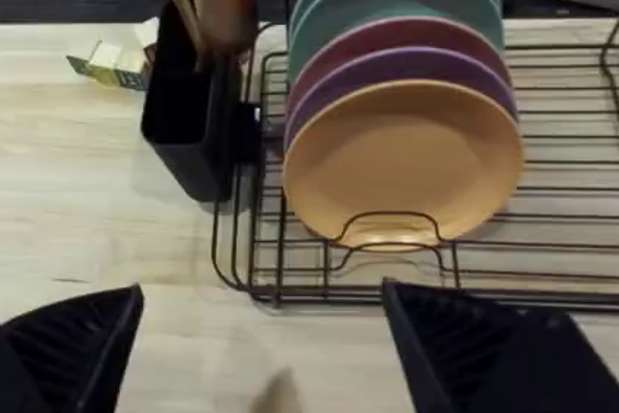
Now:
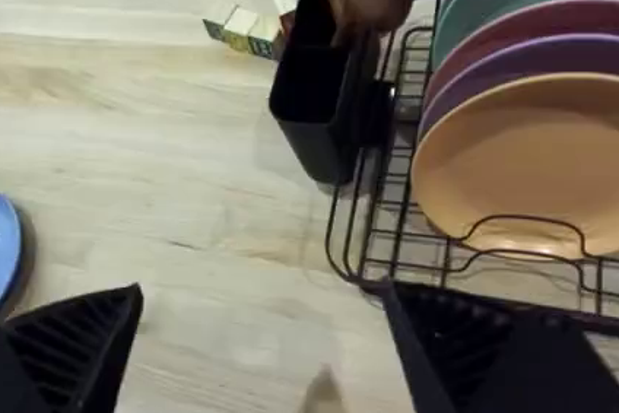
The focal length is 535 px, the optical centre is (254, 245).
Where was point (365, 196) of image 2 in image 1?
[245, 211]
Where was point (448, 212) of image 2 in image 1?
[321, 216]
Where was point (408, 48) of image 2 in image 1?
[267, 72]
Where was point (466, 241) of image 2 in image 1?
[340, 241]
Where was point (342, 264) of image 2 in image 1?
[232, 277]
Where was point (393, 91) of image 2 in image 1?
[258, 111]
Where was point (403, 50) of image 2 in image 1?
[263, 73]
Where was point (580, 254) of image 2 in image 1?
[436, 240]
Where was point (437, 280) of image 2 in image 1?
[320, 280]
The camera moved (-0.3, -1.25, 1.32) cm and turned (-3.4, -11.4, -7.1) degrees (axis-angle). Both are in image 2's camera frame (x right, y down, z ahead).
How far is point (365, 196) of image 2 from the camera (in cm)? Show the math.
Match in image 1: (245, 211)
Lens distortion: small
Without the rotation = (245, 211) rotated by (3.4, 11.4, 7.1) degrees = (359, 184)
Parallax in y = 184 - 196 = -12 px
Pixels from centre = 184 - 245 = -61 px
Depth = (focal length * move down - pixels from centre * move ahead) / parallax = (535 * (-1.25) - (-61) * 1.32) / (-12) = (-668.75 - (-80.52)) / (-12) = -588.23 / (-12) = 49.0 cm
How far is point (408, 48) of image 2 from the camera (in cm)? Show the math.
Match in image 1: (267, 72)
Lens distortion: small
Without the rotation = (267, 72) rotated by (3.4, 11.4, 7.1) degrees = (401, 40)
Parallax in y = 40 - 48 = -8 px, too small to triangulate
Depth: about 53.1 cm
